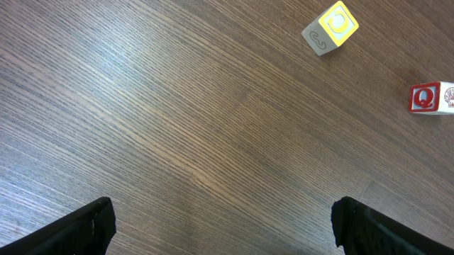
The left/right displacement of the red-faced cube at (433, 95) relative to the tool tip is 8.1 inches to the right.
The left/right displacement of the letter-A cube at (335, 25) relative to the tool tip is 3.7 inches to the right.
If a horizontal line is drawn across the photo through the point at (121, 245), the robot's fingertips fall above it.
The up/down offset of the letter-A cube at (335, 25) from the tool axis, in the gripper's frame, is 2.5 inches up.
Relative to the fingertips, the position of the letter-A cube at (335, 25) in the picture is higher.
